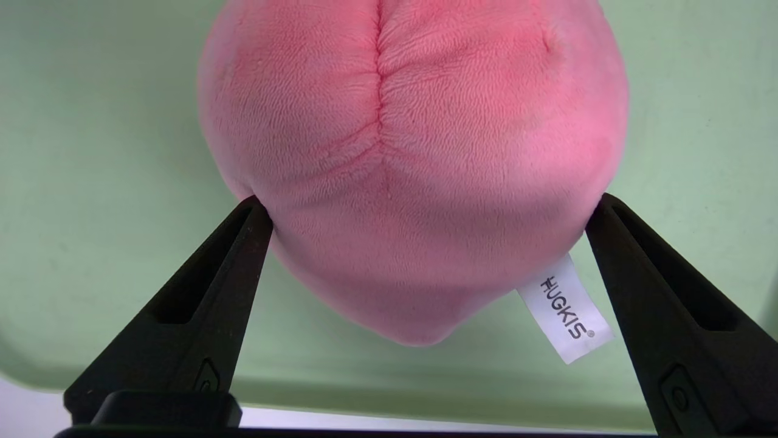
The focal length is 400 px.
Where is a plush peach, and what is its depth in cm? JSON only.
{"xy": [413, 164], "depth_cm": 8.3}
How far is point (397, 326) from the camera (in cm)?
11.5
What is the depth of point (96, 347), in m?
0.20
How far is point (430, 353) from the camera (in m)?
0.20
